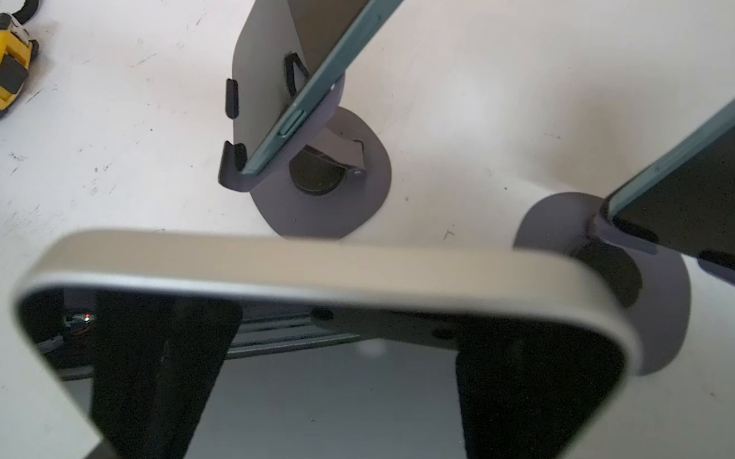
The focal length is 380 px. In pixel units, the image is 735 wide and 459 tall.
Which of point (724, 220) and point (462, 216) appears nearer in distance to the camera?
point (724, 220)

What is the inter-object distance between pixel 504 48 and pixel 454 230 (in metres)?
0.12

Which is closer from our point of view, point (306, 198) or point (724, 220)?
point (724, 220)

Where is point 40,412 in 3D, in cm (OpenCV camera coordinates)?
(-16.9, 8.9, 18.1)

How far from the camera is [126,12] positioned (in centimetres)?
25.3

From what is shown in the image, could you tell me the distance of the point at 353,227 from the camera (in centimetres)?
21.3

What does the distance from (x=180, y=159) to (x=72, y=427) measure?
0.475 feet

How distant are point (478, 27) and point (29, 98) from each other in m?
0.32

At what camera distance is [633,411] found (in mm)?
197

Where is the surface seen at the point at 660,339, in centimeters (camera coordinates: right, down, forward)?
(13.7, 4.8, 20.5)

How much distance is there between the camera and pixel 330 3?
10.4cm

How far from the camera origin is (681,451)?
0.636 feet

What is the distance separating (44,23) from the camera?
24.7cm

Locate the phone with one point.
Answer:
[319,268]

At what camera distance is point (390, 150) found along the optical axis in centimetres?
22.9

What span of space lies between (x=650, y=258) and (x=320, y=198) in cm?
17.3

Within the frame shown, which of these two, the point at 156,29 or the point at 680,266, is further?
the point at 156,29

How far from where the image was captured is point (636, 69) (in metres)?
0.25
